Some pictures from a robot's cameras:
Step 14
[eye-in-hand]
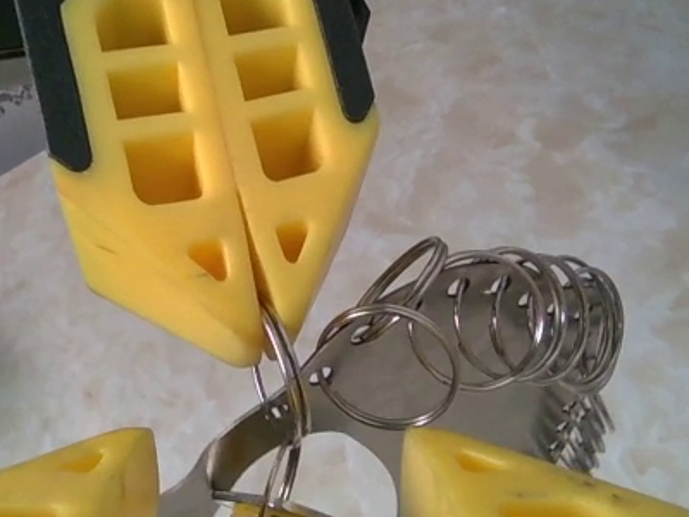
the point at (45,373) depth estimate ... 522 millimetres
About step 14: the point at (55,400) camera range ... 503 millimetres
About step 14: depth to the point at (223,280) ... 100 millimetres
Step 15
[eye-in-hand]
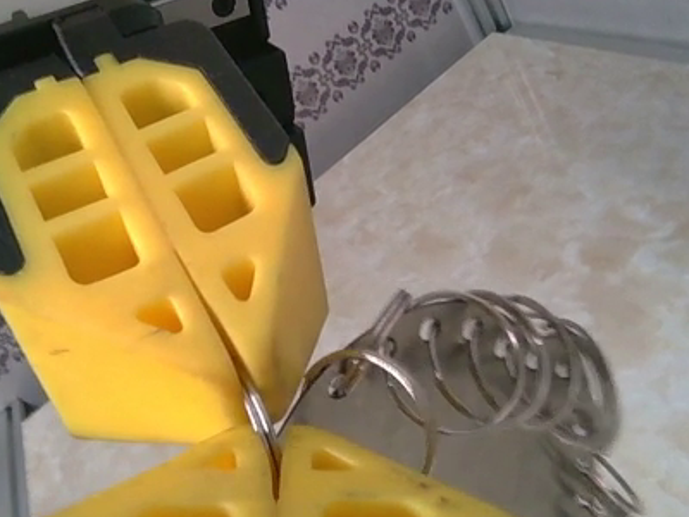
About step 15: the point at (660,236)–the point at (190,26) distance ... 451 millimetres
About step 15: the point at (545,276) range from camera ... 522 millimetres
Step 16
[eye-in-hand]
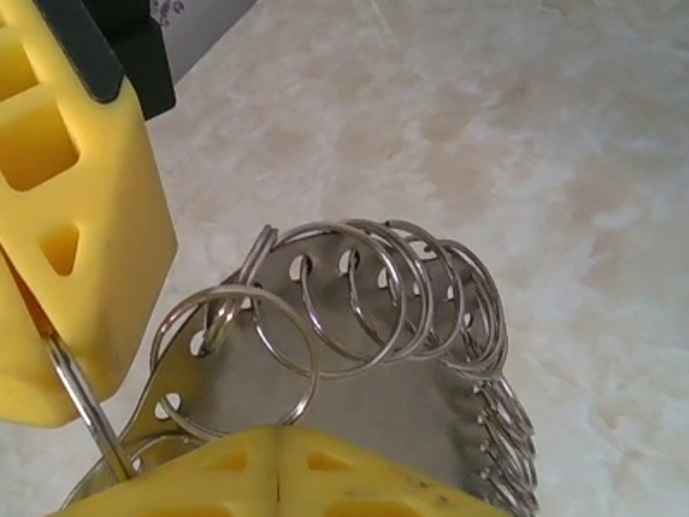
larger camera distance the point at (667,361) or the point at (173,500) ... The point at (667,361)
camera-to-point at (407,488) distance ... 76 millimetres
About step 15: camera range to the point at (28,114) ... 106 millimetres
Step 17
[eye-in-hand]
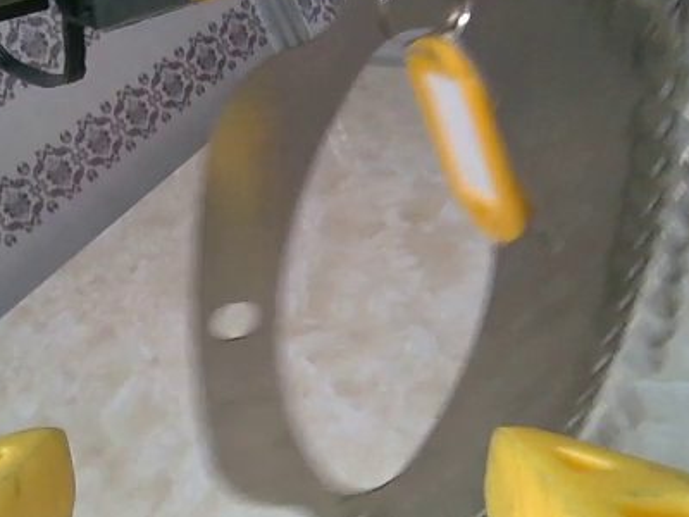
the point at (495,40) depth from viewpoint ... 123 millimetres
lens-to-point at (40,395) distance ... 574 millimetres
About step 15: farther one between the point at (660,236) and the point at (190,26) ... The point at (660,236)
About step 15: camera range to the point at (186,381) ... 89 millimetres
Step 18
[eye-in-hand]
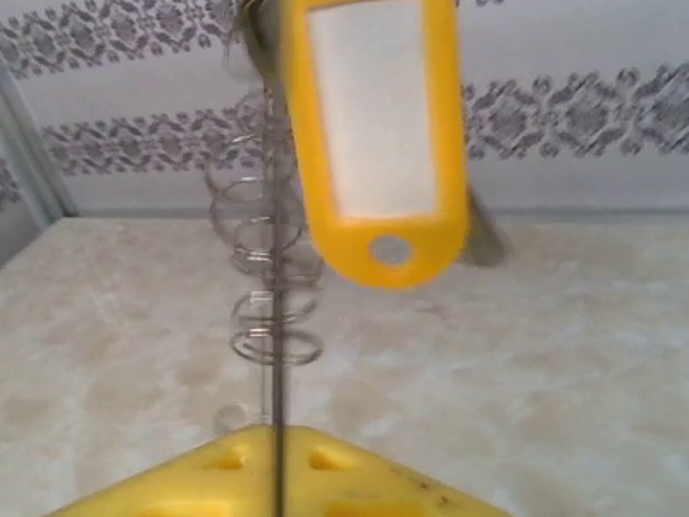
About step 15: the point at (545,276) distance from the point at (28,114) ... 463 millimetres
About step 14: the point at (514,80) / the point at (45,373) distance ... 452 millimetres
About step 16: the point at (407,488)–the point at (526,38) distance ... 523 millimetres
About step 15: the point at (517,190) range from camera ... 602 millimetres
